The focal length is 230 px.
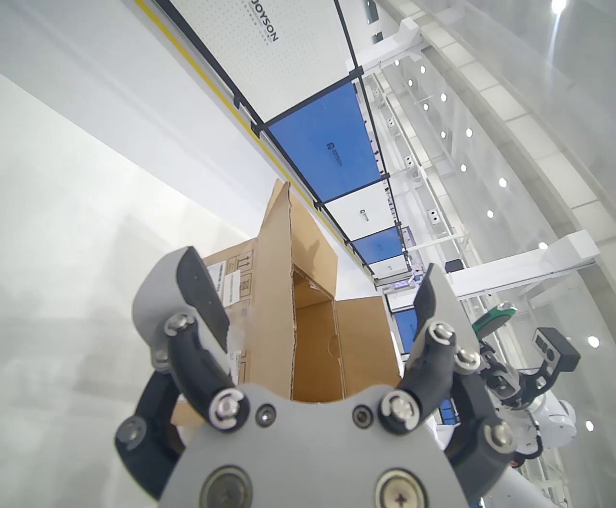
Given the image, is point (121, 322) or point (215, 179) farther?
point (215, 179)

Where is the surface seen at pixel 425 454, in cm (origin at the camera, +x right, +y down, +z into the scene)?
(2.6, 4.7, 5.1)

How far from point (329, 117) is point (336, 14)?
0.81 metres

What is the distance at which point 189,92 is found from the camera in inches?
60.73

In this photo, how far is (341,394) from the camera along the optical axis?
47.3 cm

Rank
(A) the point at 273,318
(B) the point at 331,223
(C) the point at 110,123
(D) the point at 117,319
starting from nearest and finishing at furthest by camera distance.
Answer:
(A) the point at 273,318, (D) the point at 117,319, (C) the point at 110,123, (B) the point at 331,223

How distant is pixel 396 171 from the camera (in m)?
6.57

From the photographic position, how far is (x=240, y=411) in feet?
0.19

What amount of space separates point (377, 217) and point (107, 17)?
3.67 metres

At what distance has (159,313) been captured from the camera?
0.08m

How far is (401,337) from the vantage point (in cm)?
628.7

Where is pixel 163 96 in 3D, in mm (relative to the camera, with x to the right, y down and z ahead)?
(-903, -939, 1313)

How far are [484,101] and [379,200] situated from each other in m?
4.44

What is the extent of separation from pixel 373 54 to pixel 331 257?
7840 mm

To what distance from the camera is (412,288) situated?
6359mm

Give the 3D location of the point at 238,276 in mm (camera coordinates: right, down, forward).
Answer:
(-107, 32, 328)

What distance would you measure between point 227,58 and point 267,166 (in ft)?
3.02

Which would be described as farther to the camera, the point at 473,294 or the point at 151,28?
the point at 473,294

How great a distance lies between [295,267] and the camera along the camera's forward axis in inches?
17.39

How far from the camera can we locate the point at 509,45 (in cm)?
432.3

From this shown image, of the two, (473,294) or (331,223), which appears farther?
(473,294)

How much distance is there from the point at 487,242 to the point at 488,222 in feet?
1.93

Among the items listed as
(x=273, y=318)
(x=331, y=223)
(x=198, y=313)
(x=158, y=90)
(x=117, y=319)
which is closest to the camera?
(x=198, y=313)
